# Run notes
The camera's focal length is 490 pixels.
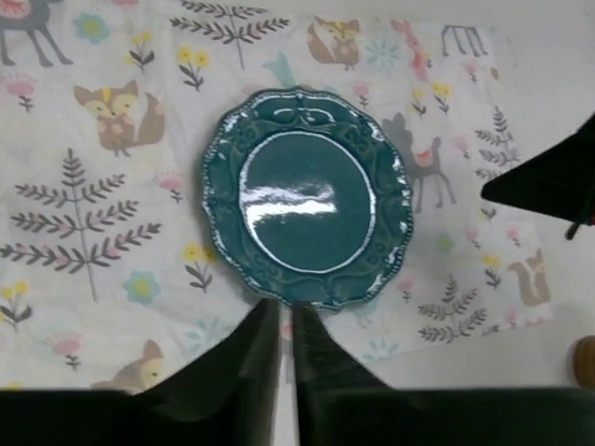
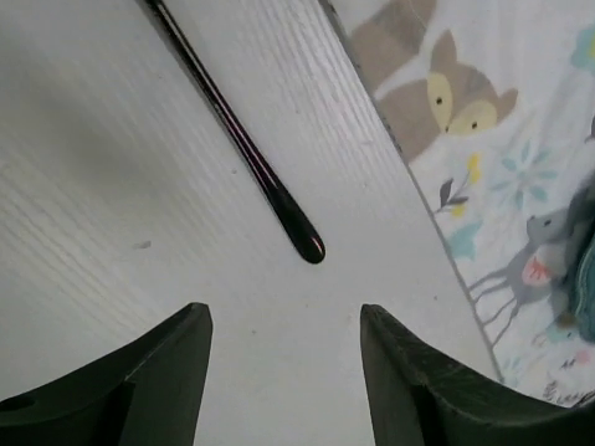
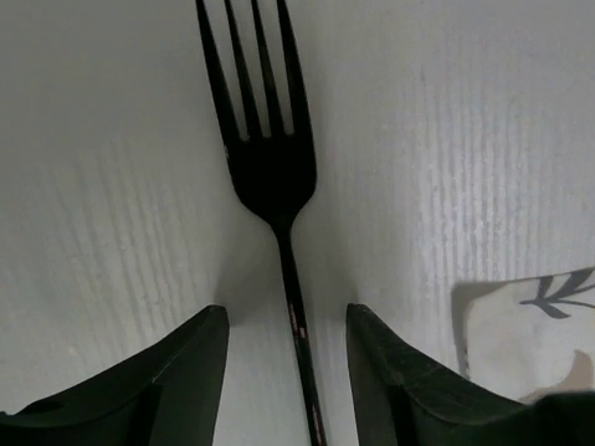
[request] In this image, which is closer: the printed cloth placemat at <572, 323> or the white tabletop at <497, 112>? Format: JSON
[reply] {"estimate": "white tabletop"}
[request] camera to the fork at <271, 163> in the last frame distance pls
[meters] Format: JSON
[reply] {"estimate_m": 0.132}
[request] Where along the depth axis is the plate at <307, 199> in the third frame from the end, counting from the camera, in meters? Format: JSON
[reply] {"estimate_m": 0.443}
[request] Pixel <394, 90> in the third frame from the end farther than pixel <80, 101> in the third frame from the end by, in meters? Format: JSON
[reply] {"estimate_m": 0.125}
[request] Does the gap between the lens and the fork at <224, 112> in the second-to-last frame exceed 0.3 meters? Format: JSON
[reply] {"estimate": false}
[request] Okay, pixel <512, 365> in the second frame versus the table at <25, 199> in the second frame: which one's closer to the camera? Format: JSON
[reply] {"estimate": "table at <25, 199> in the second frame"}
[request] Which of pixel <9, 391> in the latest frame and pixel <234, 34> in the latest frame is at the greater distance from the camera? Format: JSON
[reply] {"estimate": "pixel <9, 391> in the latest frame"}
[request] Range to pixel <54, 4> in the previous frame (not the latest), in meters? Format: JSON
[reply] {"estimate_m": 0.144}
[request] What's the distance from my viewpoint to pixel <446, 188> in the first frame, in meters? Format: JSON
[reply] {"estimate_m": 0.512}
